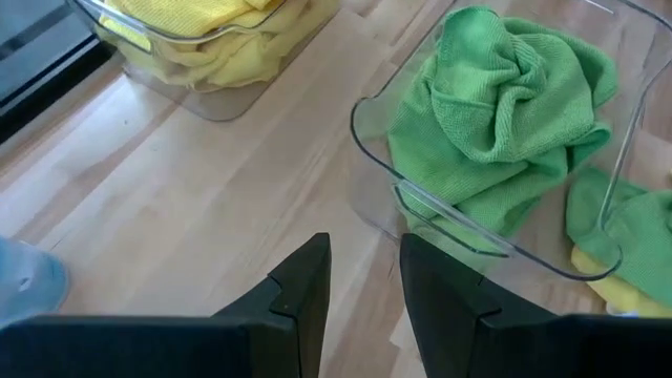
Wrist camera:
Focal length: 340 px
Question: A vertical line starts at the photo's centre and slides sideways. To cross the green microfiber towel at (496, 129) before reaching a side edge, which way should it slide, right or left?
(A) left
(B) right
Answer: (B) right

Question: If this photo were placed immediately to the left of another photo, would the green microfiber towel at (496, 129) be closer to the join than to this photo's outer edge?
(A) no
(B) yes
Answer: (B) yes

